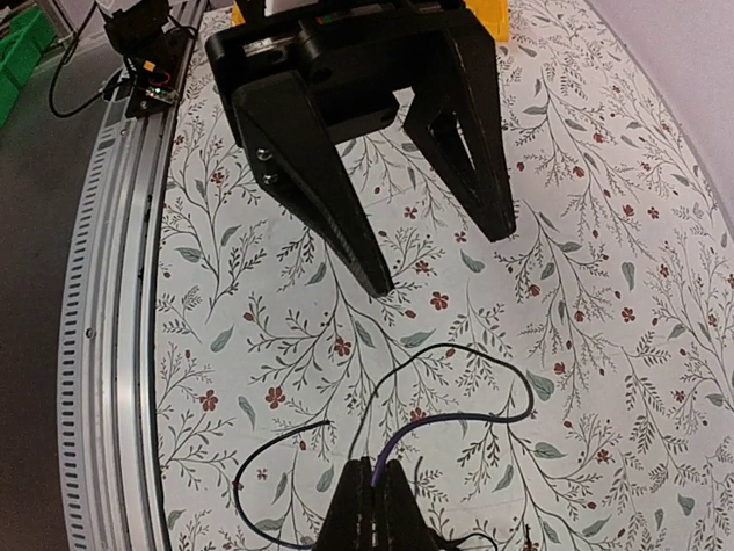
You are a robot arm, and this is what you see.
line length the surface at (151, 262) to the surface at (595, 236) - 47.2 cm
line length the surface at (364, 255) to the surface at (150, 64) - 48.1 cm
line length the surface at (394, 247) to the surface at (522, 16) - 47.7 cm
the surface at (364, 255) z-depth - 12.7 cm
